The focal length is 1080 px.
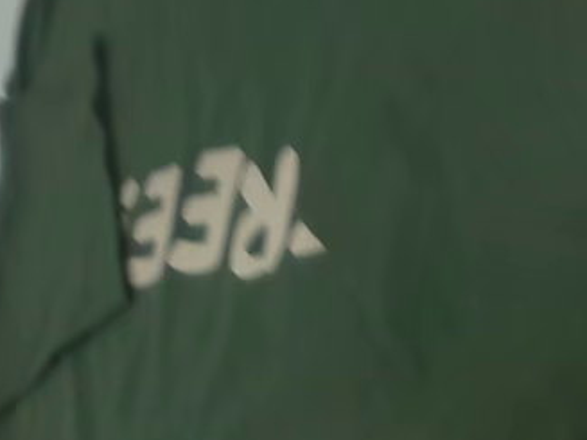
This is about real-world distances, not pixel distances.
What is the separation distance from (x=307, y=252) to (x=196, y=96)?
0.132 metres

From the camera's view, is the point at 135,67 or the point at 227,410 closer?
the point at 227,410

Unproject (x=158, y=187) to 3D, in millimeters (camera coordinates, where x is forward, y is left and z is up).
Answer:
(488, 60, 15)

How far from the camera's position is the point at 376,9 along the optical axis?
0.403 m

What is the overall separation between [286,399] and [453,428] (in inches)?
3.10

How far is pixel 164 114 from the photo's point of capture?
51.0cm

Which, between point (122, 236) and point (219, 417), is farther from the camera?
point (122, 236)

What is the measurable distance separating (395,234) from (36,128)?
0.326 meters

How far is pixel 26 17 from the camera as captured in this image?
2.252 ft

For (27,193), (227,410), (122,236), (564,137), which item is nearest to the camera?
(564,137)

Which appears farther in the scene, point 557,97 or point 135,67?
point 135,67

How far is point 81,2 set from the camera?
0.634m

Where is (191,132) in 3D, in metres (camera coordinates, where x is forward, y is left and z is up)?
(0.483, 0.045, 0.039)

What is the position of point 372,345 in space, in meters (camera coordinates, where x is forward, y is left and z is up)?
(0.346, -0.025, -0.040)

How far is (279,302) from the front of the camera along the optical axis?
0.391m

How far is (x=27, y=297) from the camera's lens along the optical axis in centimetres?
55.5

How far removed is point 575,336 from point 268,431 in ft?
0.415

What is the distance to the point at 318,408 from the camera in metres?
0.355

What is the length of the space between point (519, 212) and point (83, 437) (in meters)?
0.242

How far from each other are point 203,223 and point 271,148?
1.83 inches

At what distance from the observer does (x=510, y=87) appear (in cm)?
33.5

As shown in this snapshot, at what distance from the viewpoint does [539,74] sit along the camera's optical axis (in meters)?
0.326

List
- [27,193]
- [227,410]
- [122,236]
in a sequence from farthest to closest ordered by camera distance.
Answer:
[27,193] → [122,236] → [227,410]
